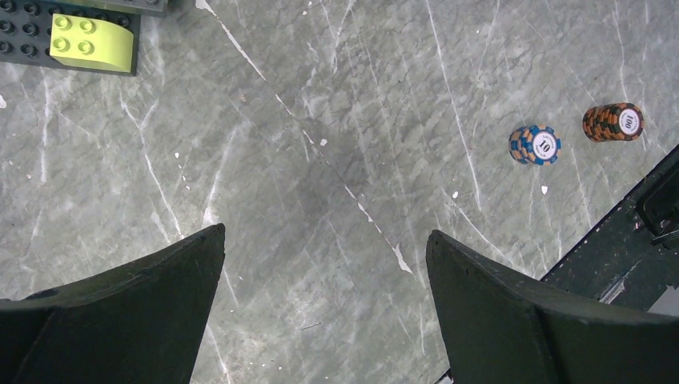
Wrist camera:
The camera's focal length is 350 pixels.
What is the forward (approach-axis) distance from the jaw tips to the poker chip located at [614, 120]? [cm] Roughly 20.5cm.
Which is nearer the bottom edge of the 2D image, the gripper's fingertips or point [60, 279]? Point [60, 279] is nearer the bottom of the 2D image than the gripper's fingertips.
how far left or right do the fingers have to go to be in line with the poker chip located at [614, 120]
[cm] Close to 29.0cm to the right.
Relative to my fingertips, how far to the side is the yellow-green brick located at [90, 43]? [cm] 18.0cm to the left, more or less.
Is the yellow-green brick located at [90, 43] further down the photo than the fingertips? No.
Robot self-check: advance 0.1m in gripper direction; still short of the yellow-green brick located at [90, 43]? Yes
